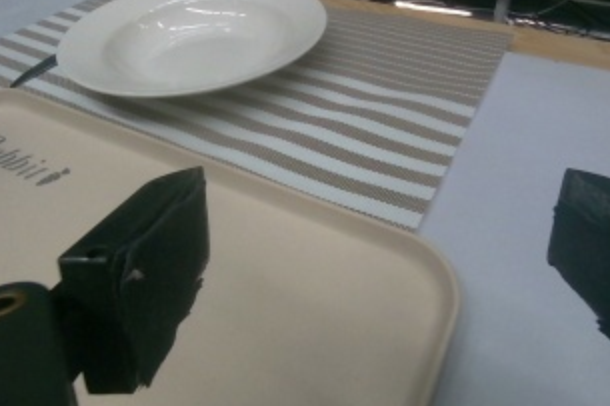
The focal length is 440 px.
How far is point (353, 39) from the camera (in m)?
0.400
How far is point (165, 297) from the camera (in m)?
0.073
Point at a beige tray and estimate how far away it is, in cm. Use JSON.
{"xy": [319, 325], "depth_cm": 19.6}
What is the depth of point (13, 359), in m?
0.050
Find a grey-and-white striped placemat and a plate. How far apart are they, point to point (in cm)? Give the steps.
Grey-and-white striped placemat: pixel (347, 125), depth ≈ 30.5 cm
Plate: pixel (193, 35), depth ≈ 40.3 cm
Difference in the image plane ≈ 16.9 cm
Depth difference = 40.3 - 30.5 = 9.8 cm
Total distance = sqrt(difference in the image plane^2 + depth difference^2) = sqrt(16.9^2 + 9.8^2) = 19.5 cm
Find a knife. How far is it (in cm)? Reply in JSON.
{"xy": [35, 73], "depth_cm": 37.5}
